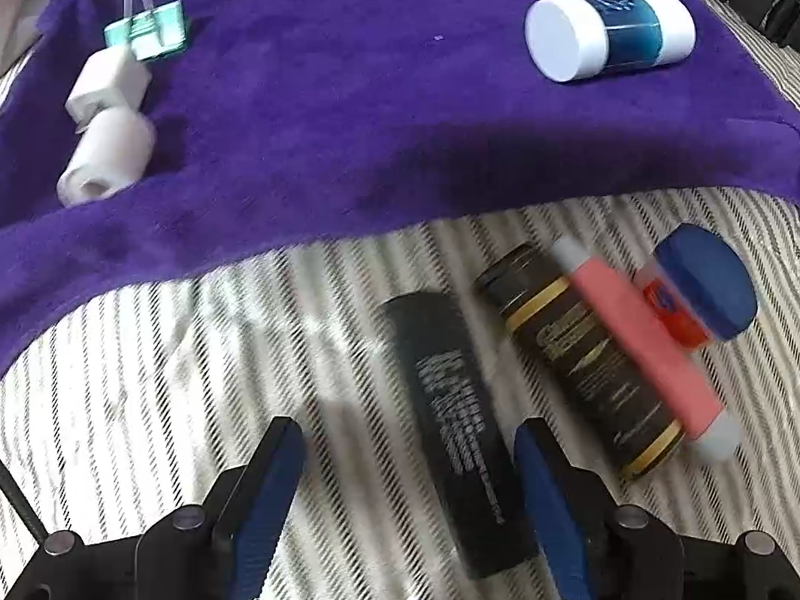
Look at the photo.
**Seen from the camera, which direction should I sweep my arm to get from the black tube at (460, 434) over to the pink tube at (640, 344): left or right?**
right

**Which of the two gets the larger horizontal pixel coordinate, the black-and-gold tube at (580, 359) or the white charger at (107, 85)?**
the black-and-gold tube

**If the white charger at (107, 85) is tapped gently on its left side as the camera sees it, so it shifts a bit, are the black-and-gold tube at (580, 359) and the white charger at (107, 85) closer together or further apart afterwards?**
closer together

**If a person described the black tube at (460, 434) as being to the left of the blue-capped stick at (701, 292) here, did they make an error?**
no

